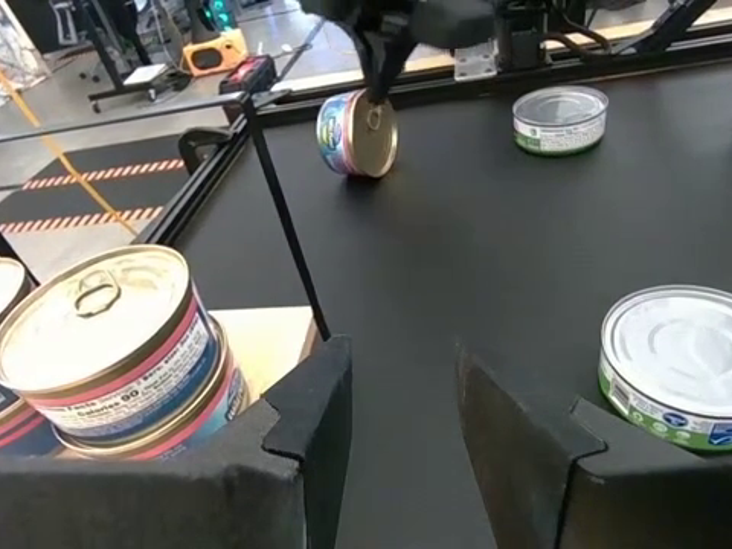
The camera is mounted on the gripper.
To point right at the blue-labelled tin at column 356, row 122, I need to shift 1.3 centimetres left and 3.5 centimetres up.
Only counting the approach direction, the green-banded tuna tin at column 558, row 113 is forward of the fingertip plane by 39.8 centimetres.
For the fingers to line up with the green-banded tuna tin at column 558, row 113, the hand should shift 18.0 centimetres right.
Seen from the hand camera, aiming at the green-banded tuna tin at column 558, row 113 calls for a shift up.
The axial distance from the jaws to the blue-labelled tin at column 356, row 122 is 39.2 centimetres.
